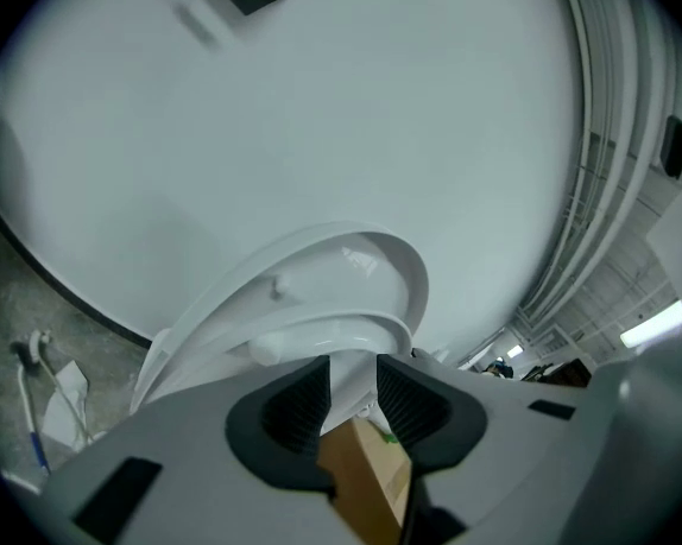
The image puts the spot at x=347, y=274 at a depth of 0.245 meters.
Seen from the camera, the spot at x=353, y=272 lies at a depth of 0.248 meters.
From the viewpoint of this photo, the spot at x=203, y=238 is 0.169 meters away.
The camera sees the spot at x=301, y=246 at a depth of 0.161 meters.
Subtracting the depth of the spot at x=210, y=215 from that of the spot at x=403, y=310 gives 0.176 meters.
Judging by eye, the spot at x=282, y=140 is 0.154 meters from the camera.
